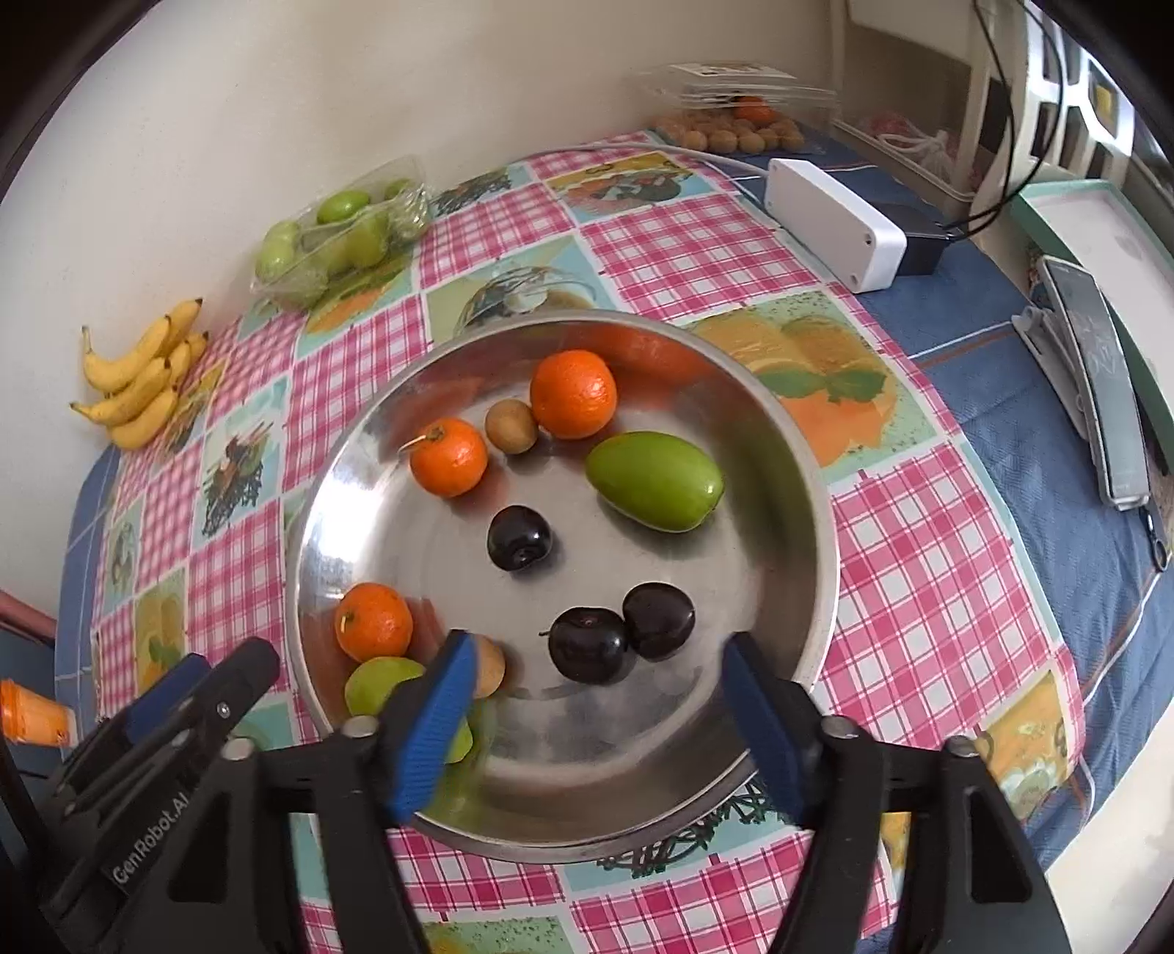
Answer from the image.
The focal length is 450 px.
> How broad is the dark plum at column 588, row 641? I need it in cm. Answer in JSON.
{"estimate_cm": 2.8}
> What's the depth of the dark plum at column 588, row 641 in this frame? I need it in cm. Answer in JSON.
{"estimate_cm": 15.1}
> What does the dark cherry at column 658, row 614 measure across? I need it in cm. Answer in JSON.
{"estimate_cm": 2.6}
> the depth at the dark cherry at column 658, row 614? I need it in cm. Answer in JSON.
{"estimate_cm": 15.5}
> What's the distance from my viewpoint to the metal bowl at column 569, row 773? I need it in cm. Answer in JSON.
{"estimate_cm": 15.5}
